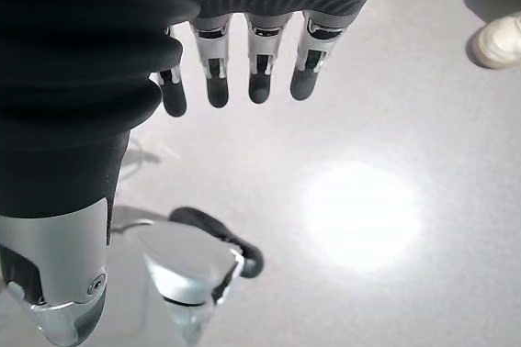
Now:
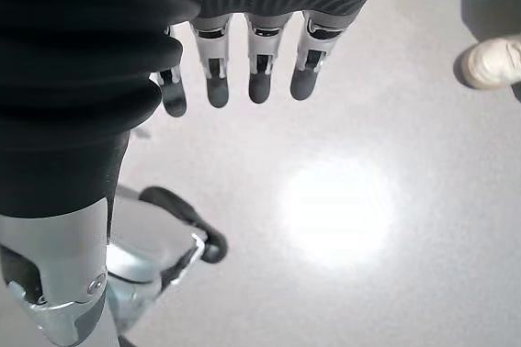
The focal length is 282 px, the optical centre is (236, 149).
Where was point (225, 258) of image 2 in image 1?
[263, 271]
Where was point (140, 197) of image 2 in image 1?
[170, 218]
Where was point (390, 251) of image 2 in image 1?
[431, 244]
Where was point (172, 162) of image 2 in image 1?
[198, 181]
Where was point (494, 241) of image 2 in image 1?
out of view
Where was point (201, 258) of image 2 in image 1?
[241, 273]
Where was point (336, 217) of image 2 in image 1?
[370, 216]
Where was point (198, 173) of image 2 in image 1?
[224, 188]
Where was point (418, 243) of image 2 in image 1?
[460, 233]
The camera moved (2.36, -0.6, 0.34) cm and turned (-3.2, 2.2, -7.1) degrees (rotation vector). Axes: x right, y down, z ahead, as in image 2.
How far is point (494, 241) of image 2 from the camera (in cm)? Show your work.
Same point in image 1: out of view, so can't triangulate
Estimated depth ≈ 54.3 cm
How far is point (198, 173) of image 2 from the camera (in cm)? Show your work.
Same point in image 1: (224, 188)
Lens distortion: small
Without the rotation = (224, 188) rotated by (3.2, -2.2, 7.1) degrees = (210, 170)
Shift in x = 210 - 198 = 12 px
Pixels from centre = 210 - 236 = -26 px
Depth = (focal length · move right - pixels from centre · move ahead) / shift = (282 · 2.36 - (-26) · 0.34) / 12 = (665.52 - (-8.84)) / 12 = 674.36 / 12 = 56.2 cm
